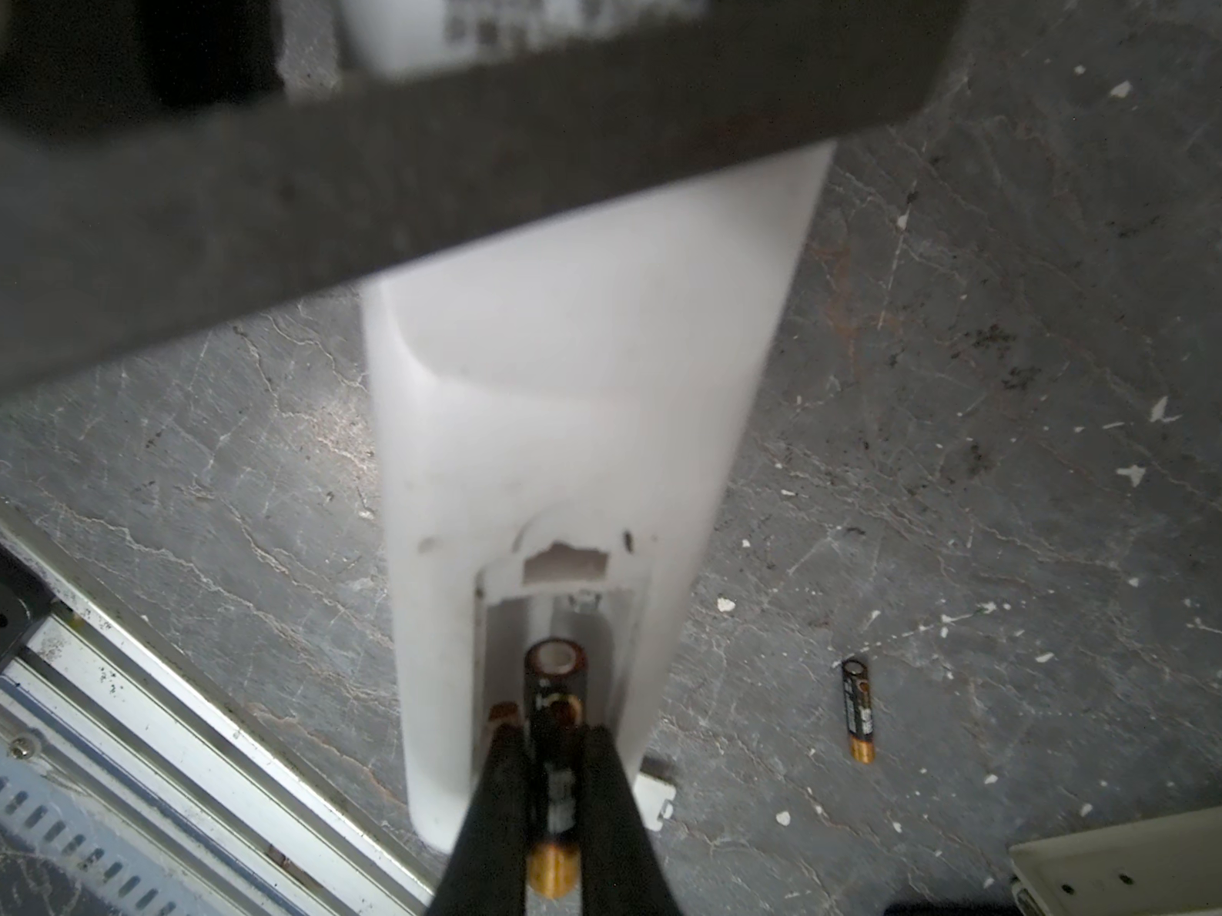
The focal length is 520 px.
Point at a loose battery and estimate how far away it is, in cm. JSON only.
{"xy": [858, 710], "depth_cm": 22.5}
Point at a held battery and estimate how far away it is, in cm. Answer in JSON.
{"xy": [554, 713], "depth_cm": 8.1}
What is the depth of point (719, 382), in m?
0.06
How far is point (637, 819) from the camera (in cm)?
7.0
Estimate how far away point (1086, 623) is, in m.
0.23
